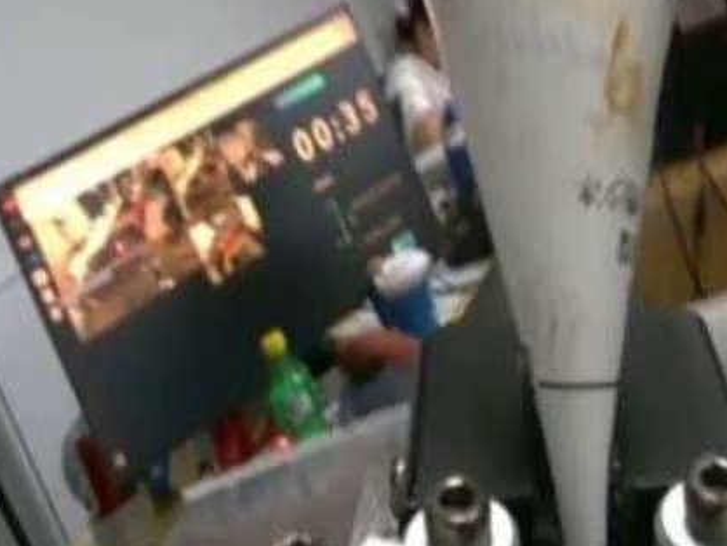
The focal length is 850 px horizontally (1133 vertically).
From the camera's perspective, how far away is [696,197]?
1347mm

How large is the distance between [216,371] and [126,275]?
16.4 centimetres

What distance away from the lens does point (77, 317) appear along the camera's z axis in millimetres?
1236

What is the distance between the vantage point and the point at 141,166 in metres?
1.293

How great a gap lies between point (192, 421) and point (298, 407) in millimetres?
160

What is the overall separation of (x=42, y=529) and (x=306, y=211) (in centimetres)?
172.6

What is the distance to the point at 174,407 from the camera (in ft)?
4.162

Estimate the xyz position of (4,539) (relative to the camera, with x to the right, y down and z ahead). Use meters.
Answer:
(-1.073, 0.605, 2.747)

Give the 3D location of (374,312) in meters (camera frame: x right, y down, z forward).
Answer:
(0.023, 0.046, 1.361)

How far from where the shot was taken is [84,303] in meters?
1.241

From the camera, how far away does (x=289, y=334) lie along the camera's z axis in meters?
1.342

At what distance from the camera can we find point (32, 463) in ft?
8.882

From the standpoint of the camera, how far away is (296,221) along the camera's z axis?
1.369 m

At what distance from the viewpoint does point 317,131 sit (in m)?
1.400

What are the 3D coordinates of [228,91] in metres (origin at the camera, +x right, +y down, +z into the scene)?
(-0.204, -0.214, 1.355)

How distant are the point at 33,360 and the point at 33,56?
0.909m
